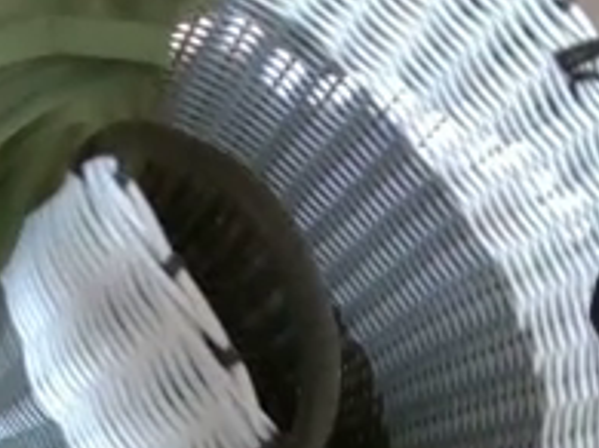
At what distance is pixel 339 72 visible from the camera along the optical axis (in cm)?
69.3

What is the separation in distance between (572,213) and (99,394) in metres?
0.323

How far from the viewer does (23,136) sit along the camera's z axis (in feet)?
1.242

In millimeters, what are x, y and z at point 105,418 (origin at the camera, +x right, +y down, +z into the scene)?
(-85, 85, 429)

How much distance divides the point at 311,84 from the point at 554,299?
214 millimetres

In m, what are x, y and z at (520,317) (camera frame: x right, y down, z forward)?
(0.139, 0.062, 0.664)

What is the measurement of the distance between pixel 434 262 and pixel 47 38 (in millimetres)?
406

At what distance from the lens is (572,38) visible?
1.944ft

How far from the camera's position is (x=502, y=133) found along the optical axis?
0.637 metres

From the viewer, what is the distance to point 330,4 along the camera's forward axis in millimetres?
663

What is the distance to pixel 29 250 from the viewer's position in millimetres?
431

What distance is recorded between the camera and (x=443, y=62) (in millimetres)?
641

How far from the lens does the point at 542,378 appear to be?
0.648 meters

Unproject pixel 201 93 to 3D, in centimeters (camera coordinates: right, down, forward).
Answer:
(-7.0, -8.9, 70.6)

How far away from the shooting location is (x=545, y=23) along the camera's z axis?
0.598m

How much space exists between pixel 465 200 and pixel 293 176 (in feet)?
0.442
